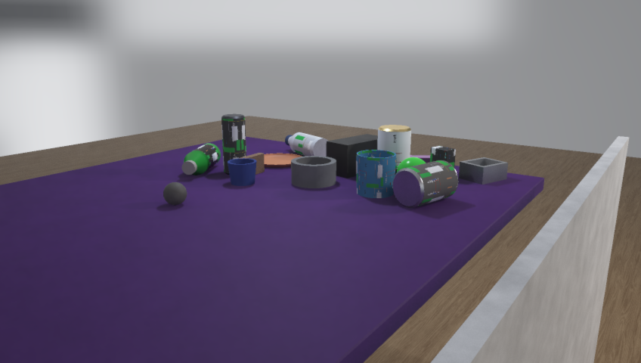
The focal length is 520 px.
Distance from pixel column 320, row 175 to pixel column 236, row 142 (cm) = 22
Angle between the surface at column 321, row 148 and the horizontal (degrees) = 90
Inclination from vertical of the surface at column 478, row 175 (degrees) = 0
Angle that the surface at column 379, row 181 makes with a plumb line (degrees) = 2
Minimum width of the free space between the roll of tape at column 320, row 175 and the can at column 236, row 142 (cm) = 13
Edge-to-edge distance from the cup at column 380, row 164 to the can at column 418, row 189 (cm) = 3
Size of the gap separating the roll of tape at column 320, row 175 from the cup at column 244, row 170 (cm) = 7
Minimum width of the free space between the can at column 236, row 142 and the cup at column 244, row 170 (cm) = 4
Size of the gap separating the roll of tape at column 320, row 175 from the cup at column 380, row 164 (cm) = 6
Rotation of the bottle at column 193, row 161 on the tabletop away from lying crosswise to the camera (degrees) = 83
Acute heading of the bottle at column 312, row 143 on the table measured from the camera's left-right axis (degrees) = 55
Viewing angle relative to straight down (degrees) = 75
